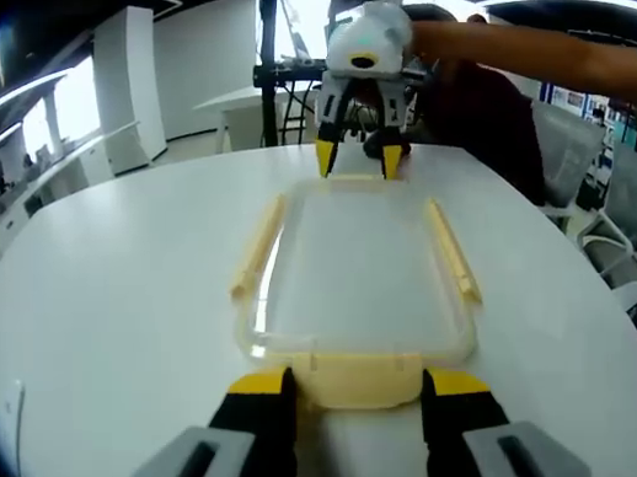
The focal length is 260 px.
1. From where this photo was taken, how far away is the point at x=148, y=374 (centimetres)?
around 11.8 cm
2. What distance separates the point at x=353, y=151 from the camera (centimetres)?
around 38.2 cm
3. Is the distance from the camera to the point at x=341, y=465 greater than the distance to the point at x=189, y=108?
no
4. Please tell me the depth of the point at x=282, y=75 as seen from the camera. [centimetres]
around 46.9 cm
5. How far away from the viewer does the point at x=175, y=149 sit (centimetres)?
around 367.9 cm
